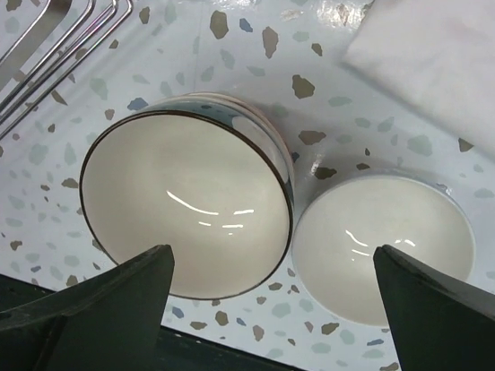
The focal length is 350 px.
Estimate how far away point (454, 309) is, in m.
0.083
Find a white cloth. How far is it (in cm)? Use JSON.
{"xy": [466, 54], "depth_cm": 21.4}
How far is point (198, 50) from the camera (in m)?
0.272
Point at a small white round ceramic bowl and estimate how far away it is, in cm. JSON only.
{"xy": [372, 211], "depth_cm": 29.2}
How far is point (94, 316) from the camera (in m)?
0.086
